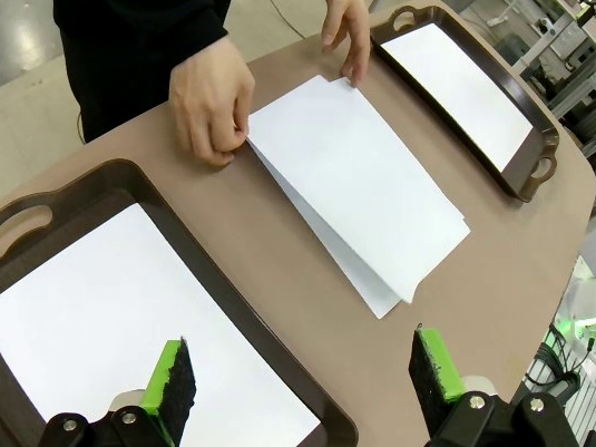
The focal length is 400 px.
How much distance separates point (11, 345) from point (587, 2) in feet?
2.791

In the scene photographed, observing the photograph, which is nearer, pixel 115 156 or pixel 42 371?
pixel 42 371

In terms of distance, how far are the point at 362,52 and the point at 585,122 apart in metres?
2.101

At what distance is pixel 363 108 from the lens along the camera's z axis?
0.568 meters

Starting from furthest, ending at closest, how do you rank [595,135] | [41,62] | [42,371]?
[595,135] → [41,62] → [42,371]

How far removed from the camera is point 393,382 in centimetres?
42.1

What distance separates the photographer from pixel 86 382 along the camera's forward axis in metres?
0.318

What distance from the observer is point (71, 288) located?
347mm

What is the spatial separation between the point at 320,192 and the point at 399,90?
25.6 centimetres

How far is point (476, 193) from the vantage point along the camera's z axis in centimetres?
58.0

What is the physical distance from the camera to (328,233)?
1.533 ft

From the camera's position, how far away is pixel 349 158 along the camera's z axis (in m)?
0.522

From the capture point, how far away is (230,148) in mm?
416

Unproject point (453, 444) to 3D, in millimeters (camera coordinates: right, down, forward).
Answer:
(35, 49, 76)

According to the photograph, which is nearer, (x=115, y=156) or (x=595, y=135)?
(x=115, y=156)

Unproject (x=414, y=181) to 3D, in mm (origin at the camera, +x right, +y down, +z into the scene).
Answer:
(164, -59, 545)

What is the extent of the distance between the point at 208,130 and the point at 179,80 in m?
0.061

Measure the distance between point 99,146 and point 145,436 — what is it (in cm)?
40.9

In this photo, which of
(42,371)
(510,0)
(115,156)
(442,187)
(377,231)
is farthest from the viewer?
(510,0)

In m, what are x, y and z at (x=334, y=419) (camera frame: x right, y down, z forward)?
(0.038, 0.195, 0.367)

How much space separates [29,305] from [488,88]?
0.818 meters

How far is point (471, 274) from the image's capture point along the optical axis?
0.516 metres

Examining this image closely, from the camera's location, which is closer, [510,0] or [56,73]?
[56,73]
